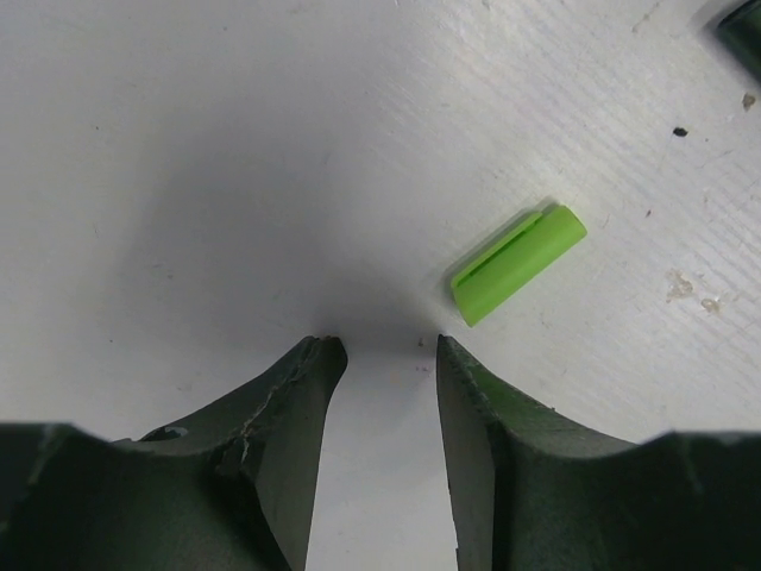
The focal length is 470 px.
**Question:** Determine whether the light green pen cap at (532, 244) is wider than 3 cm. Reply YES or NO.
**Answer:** NO.

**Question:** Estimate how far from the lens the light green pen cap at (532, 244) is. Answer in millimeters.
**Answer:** 130

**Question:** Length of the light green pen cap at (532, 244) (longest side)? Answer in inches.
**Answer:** 1.6

